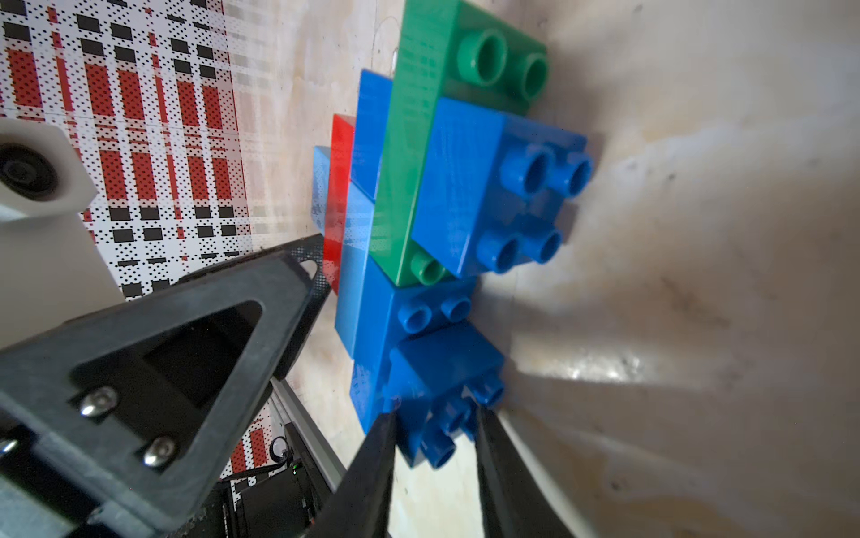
Getting the fingertips onto the small blue brick near (398, 312) requires moving 1.0 cm left, 3.8 cm up and 0.9 cm forward.
Along where the gripper points, the separation between its tips and the green brick near (464, 58) is 1.0 cm.
You point straight at the green brick near (464, 58) after moving 0.6 cm right and 9.5 cm up.
